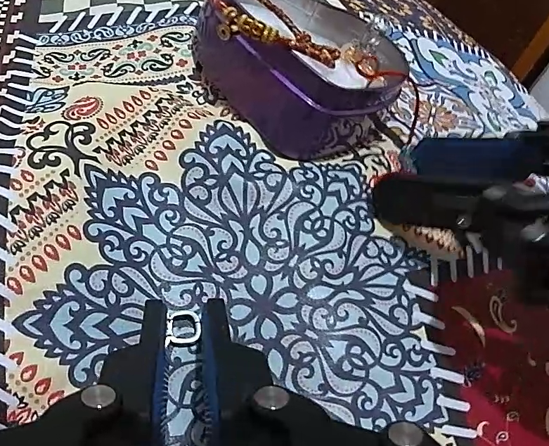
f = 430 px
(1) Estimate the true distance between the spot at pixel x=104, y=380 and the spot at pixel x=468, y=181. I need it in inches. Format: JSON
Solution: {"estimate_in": 4.9}
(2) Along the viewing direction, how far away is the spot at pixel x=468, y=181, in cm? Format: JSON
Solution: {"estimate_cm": 13.6}
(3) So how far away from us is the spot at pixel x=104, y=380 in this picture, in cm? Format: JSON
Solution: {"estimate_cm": 8.3}
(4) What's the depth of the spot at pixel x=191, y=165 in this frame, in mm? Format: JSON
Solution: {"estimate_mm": 149}
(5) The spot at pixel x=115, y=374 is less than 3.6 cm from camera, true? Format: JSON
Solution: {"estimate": false}
